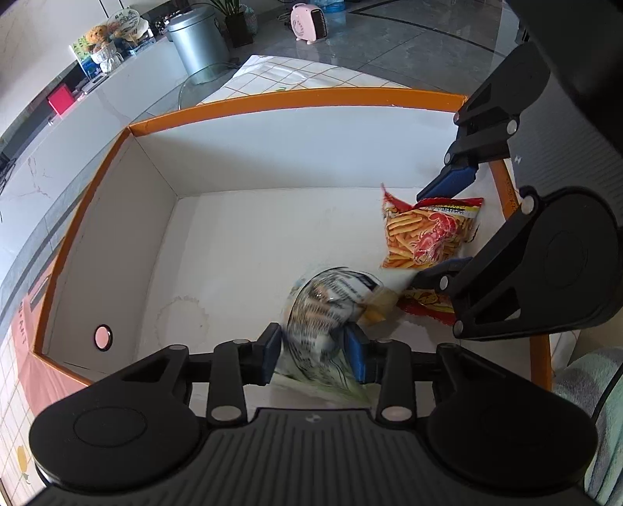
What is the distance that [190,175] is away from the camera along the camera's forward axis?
0.858 ft

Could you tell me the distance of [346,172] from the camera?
0.25 meters

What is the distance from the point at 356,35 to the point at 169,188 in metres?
1.63

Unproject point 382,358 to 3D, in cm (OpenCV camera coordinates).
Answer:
(2.5, 3.6, 9.9)

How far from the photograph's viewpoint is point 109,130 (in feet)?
3.63

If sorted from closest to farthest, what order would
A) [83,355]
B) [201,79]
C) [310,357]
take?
1. [310,357]
2. [83,355]
3. [201,79]

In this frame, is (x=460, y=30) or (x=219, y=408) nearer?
(x=219, y=408)

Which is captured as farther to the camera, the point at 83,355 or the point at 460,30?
the point at 460,30

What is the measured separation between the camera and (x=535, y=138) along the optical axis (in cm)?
7.6

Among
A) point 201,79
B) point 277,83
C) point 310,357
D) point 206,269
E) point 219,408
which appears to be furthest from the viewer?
point 201,79

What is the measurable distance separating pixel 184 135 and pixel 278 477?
0.25 metres

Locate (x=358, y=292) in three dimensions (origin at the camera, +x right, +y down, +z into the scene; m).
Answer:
(0.023, 0.016, 0.143)

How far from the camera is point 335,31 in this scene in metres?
1.35

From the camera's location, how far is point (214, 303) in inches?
9.02

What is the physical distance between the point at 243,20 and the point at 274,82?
1.53m

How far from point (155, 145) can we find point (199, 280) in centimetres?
13.4

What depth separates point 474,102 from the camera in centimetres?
11.8

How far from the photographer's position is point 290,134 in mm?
218

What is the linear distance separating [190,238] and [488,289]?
24.8 centimetres

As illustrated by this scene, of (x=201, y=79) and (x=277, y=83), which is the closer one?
(x=277, y=83)

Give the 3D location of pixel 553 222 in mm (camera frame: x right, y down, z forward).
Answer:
(75, -12, 66)

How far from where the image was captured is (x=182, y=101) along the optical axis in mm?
1175

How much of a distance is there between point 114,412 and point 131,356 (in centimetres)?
20.4
